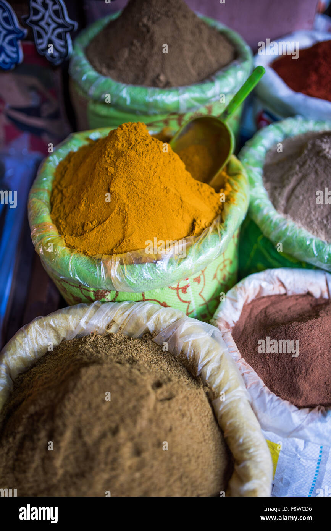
Is the sack of spice @ (136, 222) nearer than 2m to the camera or not?
1. No
2. Yes
Answer:
2
What's the distance to the green plastic scoop from the camera position?
1. 1.07m
2. 3.48m
3. 1.93m
4. 0.60m
Answer:
1
Tell me: the yellow turmeric powder @ (128, 194) or point (329, 116), which is nearer the camera?
1. point (329, 116)
2. the yellow turmeric powder @ (128, 194)
Answer:
2
From the camera, how far is the scoop handle?
1. 0.74m
2. 1.04m
Answer:
2
Find the distance between the green patterned sack @ (139, 266) and the camera.
1. 0.87m
2. 1.46m
3. 0.52m
4. 0.31m
Answer:
1
Is point (75, 452) nearer than 0.99m to the camera or not?
1. Yes
2. No
Answer:
1
Give me the depth of point (104, 53).
1. 1.74m
2. 2.44m
3. 3.42m
4. 1.25m
Answer:
4
What's the range from the camera to point (184, 188)?
1. 0.95m
2. 0.18m
3. 0.55m
4. 0.32m
Answer:
1
